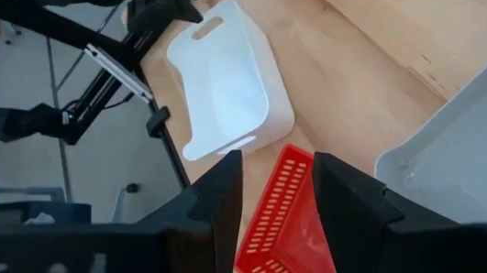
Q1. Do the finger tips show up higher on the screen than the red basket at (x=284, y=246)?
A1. Yes.

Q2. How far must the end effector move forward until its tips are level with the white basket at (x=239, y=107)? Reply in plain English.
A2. Counting only the direction the gripper points, the white basket at (x=239, y=107) is ahead of the jaw tips by 324 mm.

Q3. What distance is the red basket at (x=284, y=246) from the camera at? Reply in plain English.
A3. The camera sees the red basket at (x=284, y=246) at a depth of 355 mm.

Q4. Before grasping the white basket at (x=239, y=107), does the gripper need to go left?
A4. yes

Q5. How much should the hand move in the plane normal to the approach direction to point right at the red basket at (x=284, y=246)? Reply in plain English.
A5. Aligning the claw with the red basket at (x=284, y=246) in the gripper's frame takes 26 mm to the right and 222 mm down.

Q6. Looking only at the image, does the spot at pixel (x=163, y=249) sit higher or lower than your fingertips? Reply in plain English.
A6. In the image, the spot at pixel (x=163, y=249) appears lower than the fingertips.

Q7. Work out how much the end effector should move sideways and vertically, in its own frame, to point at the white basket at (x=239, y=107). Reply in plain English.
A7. To center the white basket at (x=239, y=107) on the tool axis, the gripper moves 32 mm to the left and 98 mm down.

